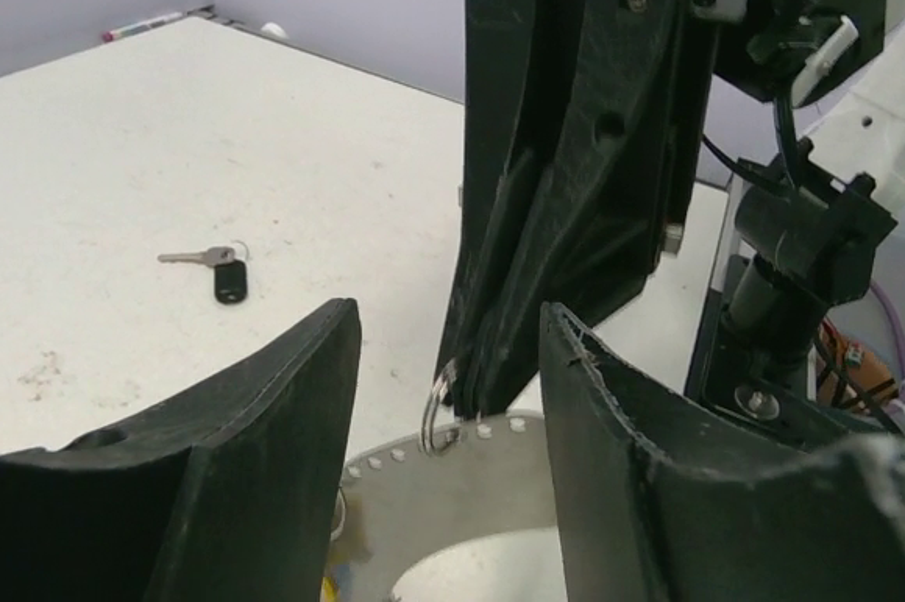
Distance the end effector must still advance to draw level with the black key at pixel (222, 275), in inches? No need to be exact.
The black key at pixel (222, 275): 8 in.

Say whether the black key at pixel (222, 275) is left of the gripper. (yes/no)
Yes

